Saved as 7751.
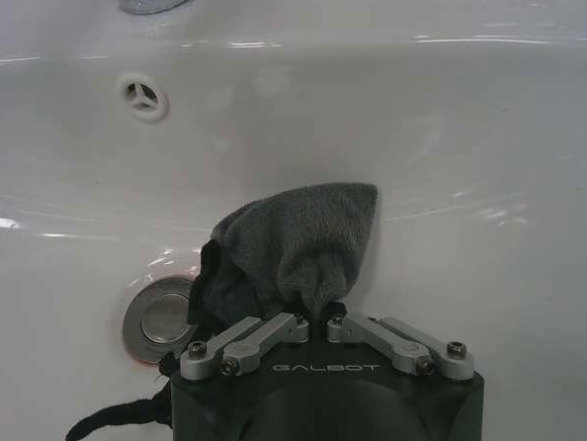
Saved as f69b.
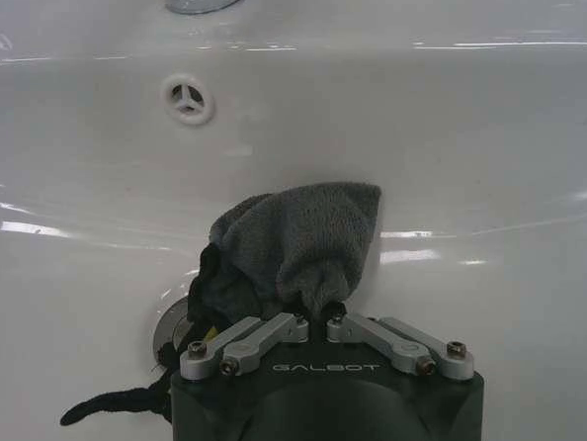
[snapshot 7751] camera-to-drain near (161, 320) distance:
241 millimeters
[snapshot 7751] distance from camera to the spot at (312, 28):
183 millimeters
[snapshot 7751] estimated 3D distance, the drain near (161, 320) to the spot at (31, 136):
138 millimeters
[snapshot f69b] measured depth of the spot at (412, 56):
162 millimeters
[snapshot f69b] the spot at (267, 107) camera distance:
188 millimeters
